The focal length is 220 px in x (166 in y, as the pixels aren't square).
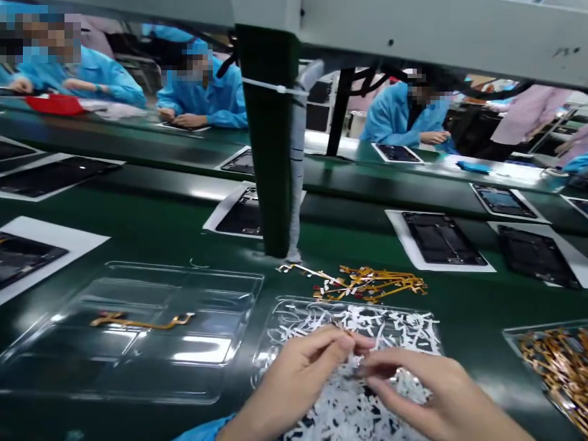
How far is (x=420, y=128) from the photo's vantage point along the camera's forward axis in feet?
3.937

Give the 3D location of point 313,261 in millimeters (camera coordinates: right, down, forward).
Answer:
(44, 114, 464)

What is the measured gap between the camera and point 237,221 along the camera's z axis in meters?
0.582

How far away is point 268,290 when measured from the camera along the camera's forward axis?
1.328ft

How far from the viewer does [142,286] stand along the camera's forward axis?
427 millimetres

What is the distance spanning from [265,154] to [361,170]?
0.769 m

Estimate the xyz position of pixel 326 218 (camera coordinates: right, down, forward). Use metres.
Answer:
(0.092, -0.005, 0.601)

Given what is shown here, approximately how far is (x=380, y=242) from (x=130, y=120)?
132.3 centimetres

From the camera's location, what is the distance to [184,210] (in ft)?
2.033

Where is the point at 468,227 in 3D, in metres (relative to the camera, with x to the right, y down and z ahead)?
(0.524, 0.025, 0.589)

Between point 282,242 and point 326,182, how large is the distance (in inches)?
27.68

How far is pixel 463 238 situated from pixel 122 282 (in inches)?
30.46

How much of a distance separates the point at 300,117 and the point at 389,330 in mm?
415

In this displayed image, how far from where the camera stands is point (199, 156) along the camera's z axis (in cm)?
86.2

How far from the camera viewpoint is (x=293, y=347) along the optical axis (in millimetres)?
210

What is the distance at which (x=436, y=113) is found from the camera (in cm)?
115.2

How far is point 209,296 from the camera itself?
1.312ft
